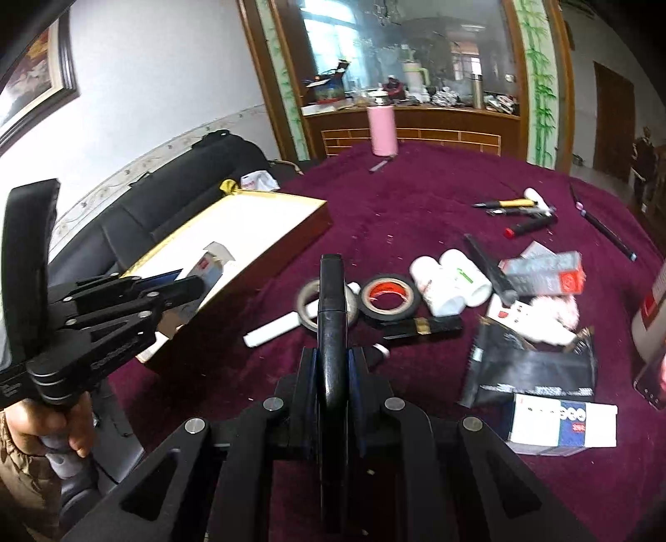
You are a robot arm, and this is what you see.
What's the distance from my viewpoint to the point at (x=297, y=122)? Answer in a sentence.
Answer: Seen from the camera, the point at (x=297, y=122) lies at a depth of 58.2 in.
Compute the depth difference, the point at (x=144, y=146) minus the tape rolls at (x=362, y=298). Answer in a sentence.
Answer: The depth gap between the tape rolls at (x=362, y=298) and the farther point at (x=144, y=146) is 28.1 in.
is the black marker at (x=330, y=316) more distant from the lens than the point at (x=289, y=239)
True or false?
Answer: false
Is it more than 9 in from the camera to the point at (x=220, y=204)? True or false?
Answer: true
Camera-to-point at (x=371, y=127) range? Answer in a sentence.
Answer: The camera depth at the point at (x=371, y=127) is 22.5 in.
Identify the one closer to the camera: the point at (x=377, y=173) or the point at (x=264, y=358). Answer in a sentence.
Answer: Of the point at (x=377, y=173) and the point at (x=264, y=358), nearest the camera position is the point at (x=264, y=358).
